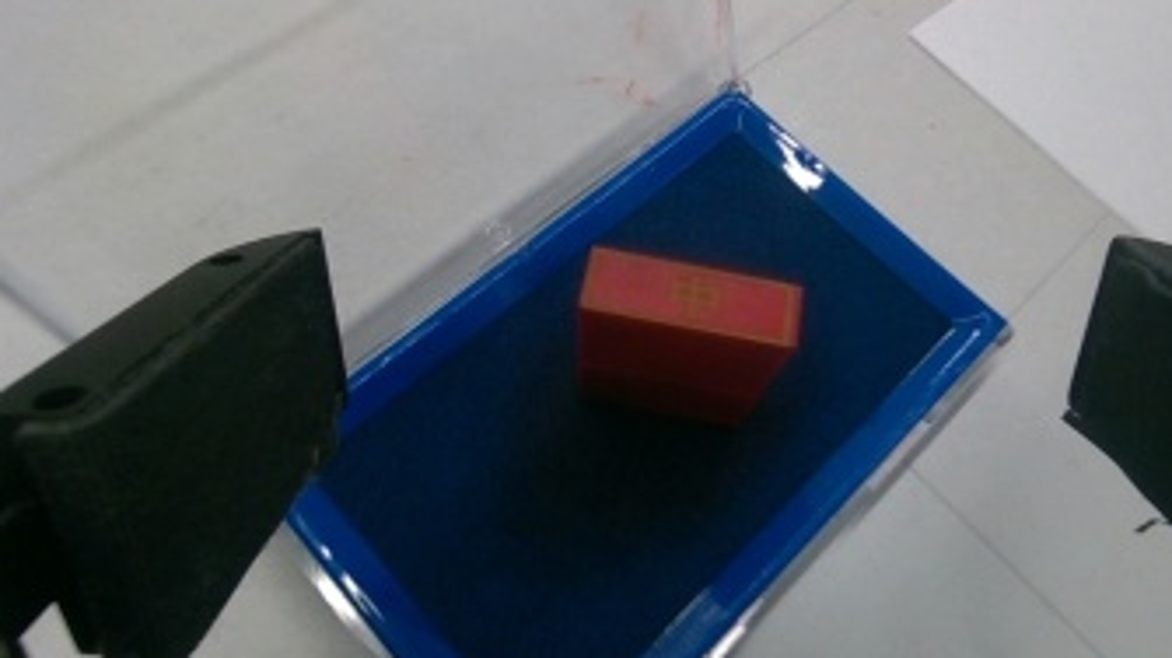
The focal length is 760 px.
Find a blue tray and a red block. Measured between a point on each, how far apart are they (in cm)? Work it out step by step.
Blue tray: pixel (551, 537), depth ≈ 13.9 cm
Red block: pixel (690, 327), depth ≈ 11.1 cm
Gap in the image plane ≈ 4.5 cm
Depth gap = 13.9 − 11.1 = 2.8 cm
Straight-line distance = √(gap in the image plane² + depth gap²) = √(4.5² + 2.8²) = 5.3 cm
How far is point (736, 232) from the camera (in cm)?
16.7
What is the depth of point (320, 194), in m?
0.177
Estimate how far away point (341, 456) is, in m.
0.140
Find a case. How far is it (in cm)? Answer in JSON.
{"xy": [449, 92], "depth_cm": 19.2}
